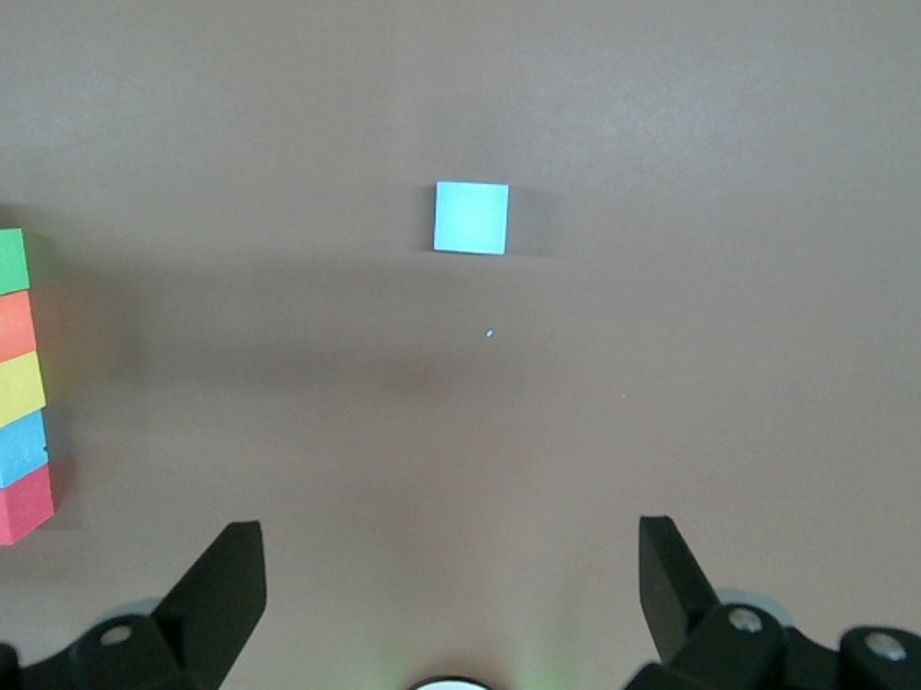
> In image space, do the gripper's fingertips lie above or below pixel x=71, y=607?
above
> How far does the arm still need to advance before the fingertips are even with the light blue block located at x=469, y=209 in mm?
390 millimeters
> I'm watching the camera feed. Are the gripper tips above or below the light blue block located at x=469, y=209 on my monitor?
below
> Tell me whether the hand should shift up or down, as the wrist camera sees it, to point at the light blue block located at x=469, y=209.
up
